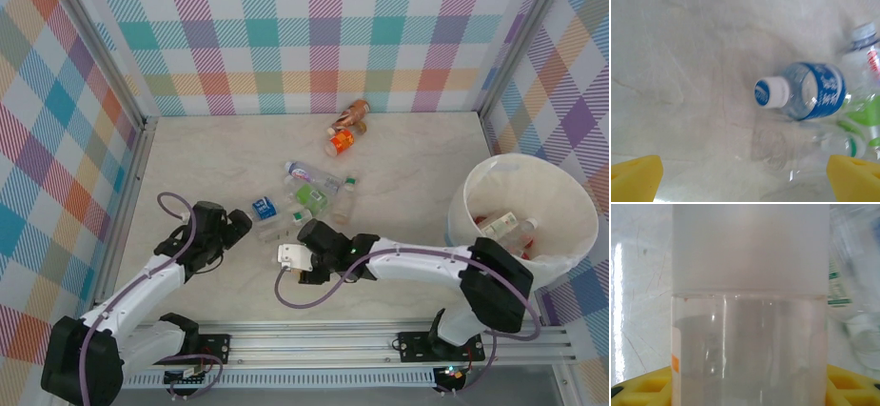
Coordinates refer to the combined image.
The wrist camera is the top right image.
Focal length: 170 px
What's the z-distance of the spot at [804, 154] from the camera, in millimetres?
Somewhere near 231 mm.
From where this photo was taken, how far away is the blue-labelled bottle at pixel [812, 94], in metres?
Depth: 0.15 m.
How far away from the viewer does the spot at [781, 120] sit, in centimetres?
Roughly 21 cm from the viewpoint.
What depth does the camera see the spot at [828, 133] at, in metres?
It's about 0.22 m away.
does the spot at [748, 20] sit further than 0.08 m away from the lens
yes
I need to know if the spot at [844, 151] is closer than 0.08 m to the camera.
no
